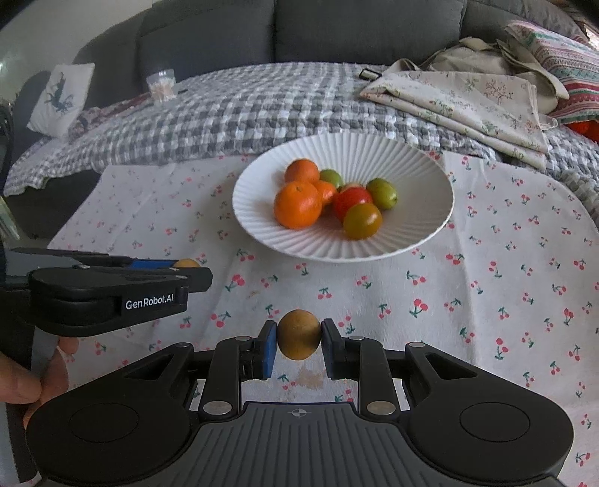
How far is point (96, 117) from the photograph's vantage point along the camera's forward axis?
0.690m

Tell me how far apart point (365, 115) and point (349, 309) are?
289mm

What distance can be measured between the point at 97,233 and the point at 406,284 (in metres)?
0.406

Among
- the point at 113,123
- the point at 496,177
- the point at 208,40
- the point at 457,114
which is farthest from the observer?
the point at 208,40

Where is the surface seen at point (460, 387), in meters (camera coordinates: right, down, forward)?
(0.041, 0.033, 0.058)

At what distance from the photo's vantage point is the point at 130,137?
1.424ft

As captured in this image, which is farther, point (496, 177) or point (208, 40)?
point (208, 40)

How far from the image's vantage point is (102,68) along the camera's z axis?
0.773 meters

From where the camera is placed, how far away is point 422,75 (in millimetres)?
432

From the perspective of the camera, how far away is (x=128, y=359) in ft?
0.659

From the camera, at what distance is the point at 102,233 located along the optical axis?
12.95 inches

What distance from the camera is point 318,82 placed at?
0.462 m

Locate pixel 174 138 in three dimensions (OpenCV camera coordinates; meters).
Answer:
(-0.215, -0.206, 0.411)

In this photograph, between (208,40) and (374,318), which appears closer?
(374,318)

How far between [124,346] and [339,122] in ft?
1.238

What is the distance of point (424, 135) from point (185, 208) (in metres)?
0.332

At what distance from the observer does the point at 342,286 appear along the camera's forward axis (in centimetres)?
22.8
